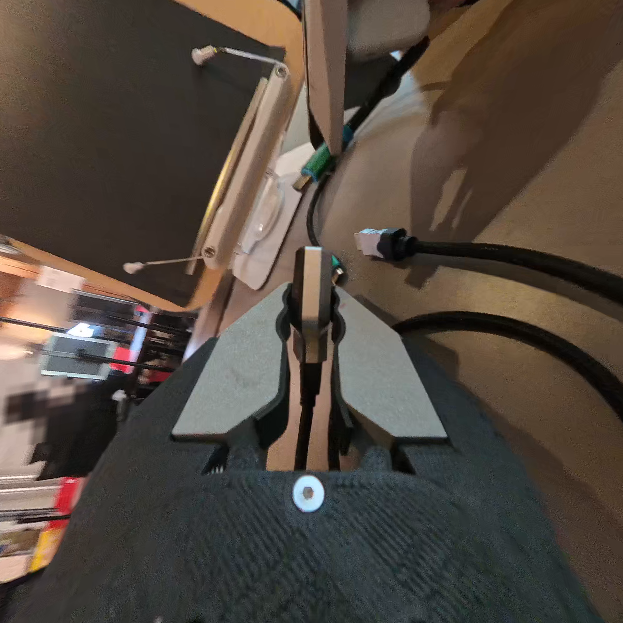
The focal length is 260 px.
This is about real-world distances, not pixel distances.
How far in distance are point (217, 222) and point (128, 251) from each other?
0.104m

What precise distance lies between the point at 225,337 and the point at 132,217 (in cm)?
26.2

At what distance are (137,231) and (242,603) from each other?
0.320 m

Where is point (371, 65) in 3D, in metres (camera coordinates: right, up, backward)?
(0.036, 0.148, -0.158)

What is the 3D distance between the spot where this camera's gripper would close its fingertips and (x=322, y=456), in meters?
0.126

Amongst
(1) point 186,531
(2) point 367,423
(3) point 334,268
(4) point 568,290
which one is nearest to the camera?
(1) point 186,531

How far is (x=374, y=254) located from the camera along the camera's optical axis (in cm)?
21.0

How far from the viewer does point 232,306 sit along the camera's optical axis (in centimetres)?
44.9

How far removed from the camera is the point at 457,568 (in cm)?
4.1

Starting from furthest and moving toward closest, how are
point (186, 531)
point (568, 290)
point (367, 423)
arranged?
point (568, 290)
point (367, 423)
point (186, 531)

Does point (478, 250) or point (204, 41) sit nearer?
point (478, 250)

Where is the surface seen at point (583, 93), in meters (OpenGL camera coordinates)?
(0.134, 0.107, -0.128)

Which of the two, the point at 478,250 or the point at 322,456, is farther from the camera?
the point at 322,456

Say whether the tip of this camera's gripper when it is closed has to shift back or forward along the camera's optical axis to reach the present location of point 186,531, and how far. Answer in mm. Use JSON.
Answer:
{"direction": "back", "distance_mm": 108}

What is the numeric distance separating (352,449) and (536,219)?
0.164 metres

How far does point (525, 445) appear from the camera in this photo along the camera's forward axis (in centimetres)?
10.7

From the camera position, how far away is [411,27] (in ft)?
0.411

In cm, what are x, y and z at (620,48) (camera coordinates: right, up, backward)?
(14.4, 12.3, -12.2)

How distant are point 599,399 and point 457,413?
72 millimetres

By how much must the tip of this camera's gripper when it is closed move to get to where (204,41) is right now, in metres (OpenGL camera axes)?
(-0.109, 0.262, -0.115)

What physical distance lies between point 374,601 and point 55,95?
1.453 feet

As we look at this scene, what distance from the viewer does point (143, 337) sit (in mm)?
1985

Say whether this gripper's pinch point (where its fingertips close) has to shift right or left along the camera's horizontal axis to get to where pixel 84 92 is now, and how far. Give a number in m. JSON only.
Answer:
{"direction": "left", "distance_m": 0.232}

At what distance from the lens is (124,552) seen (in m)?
0.043

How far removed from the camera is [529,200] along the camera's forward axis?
0.133m

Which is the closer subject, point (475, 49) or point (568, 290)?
point (568, 290)

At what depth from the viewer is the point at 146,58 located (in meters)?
0.266
